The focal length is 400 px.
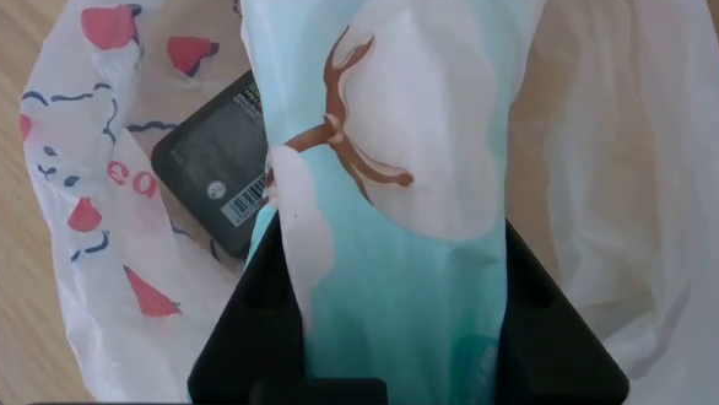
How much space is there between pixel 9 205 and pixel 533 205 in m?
0.28

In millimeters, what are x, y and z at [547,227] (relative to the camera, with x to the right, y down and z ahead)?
(87, 12, 186)

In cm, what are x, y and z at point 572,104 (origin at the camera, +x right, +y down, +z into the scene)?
(9.8, -4.5, 18.6)

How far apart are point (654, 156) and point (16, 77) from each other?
0.34 meters

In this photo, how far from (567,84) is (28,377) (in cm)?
30.0

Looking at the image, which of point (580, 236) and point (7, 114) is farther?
point (7, 114)

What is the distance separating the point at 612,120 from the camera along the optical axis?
0.17m

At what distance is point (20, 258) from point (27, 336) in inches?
1.66

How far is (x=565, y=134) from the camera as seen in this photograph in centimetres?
18.7

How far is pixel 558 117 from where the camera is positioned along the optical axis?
0.624 feet

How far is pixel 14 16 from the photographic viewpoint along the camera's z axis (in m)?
0.26

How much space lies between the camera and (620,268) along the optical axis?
0.16m

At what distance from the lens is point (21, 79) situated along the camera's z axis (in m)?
0.24

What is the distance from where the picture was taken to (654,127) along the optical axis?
6.32 inches

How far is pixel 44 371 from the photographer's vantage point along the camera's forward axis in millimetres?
199

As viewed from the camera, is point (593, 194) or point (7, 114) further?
point (7, 114)
